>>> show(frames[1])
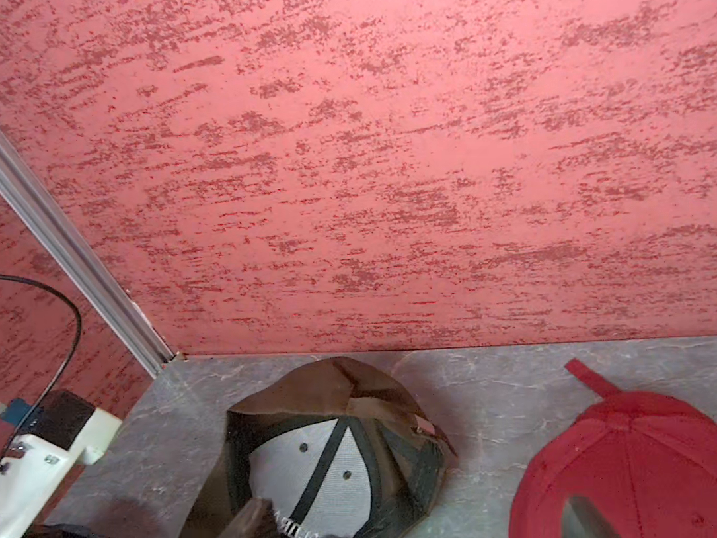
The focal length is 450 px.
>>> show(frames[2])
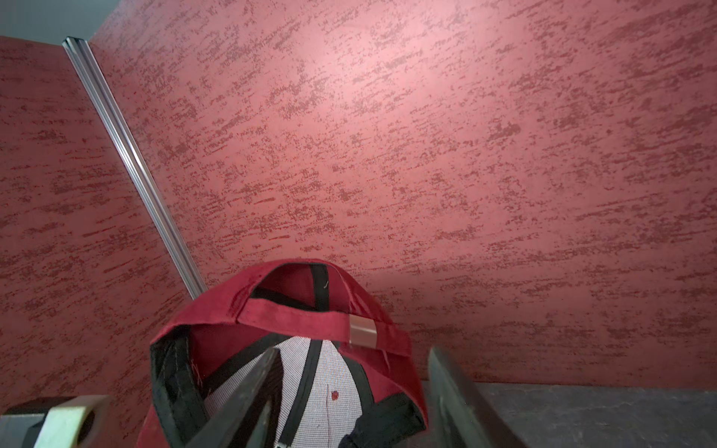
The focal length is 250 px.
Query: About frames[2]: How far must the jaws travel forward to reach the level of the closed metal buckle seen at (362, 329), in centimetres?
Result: 6.2 centimetres
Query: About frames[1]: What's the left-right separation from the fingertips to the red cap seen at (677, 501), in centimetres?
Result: 15.7 centimetres to the right
